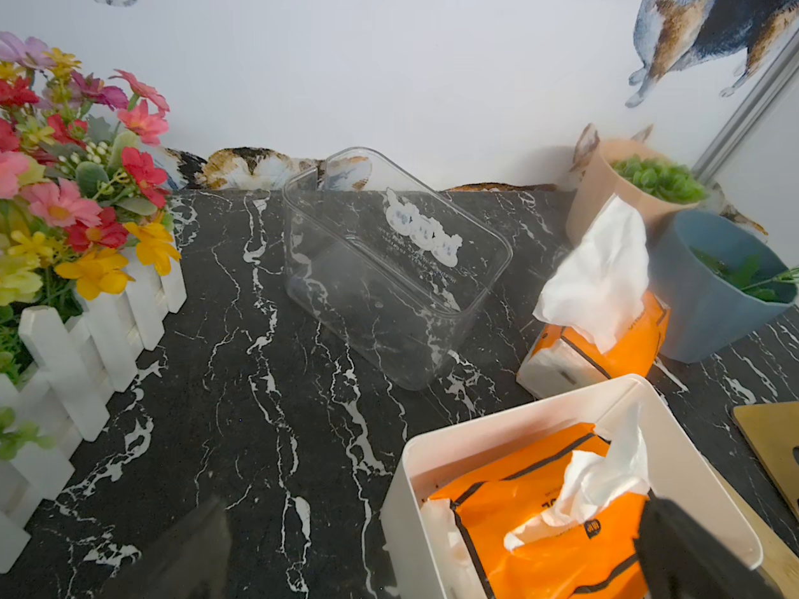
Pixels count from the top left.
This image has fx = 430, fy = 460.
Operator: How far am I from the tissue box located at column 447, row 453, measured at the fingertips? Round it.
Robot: 7 inches.
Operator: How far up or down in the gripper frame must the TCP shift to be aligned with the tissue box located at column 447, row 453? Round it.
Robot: Down 5 inches.
